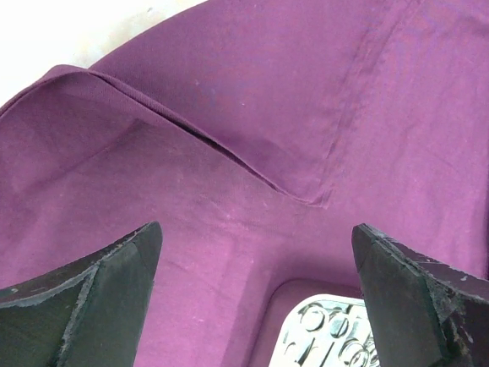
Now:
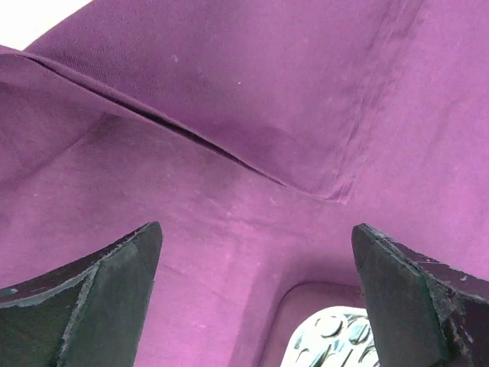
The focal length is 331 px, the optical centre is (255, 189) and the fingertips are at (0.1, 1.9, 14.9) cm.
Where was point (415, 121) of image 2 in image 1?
[381, 140]
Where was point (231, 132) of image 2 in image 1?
[238, 143]
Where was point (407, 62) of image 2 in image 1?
[373, 93]
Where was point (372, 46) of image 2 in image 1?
[345, 80]
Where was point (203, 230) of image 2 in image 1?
[206, 230]
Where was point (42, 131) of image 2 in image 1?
[81, 138]
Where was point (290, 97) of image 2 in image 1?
[282, 117]
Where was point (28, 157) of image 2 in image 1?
[65, 160]
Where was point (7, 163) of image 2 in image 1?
[46, 165]
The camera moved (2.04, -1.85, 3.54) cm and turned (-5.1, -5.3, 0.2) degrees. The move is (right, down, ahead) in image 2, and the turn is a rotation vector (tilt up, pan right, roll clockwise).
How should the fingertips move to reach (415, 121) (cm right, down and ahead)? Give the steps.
Same point in image 1: (381, 140)
Lens distortion: small, but the point shifts too little to triangulate reliably
Depth by eye ≈ 23.1 cm
Right of the camera = (x - centre x) × depth / focal length = (415 - 255) × 23.1 / 331 = 11.2 cm
Down from the camera = (y - centre y) × depth / focal length = (121 - 189) × 23.1 / 331 = -4.7 cm
Offset = (right, down, depth) - fingertips = (11.2, -4.7, 23.1) - (0.1, 1.9, 14.9) = (11.1, -6.6, 8.2) cm
Between the fingers? no
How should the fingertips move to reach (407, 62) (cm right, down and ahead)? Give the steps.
Same point in image 1: (373, 93)
Lens distortion: small
Without the rotation = (373, 93) rotated by (5.1, 5.3, -0.2) degrees = (413, 55)
Disparity in y = 55 - 62 = -7 px, too small to triangulate
Depth by eye ≈ 21.7 cm
Right of the camera ≈ 10.1 cm
Down from the camera ≈ -8.4 cm
Offset = (right, down, depth) - fingertips = (10.1, -8.4, 21.7) - (0.1, 1.9, 14.9) = (10.0, -10.3, 6.8) cm
Between the fingers? no
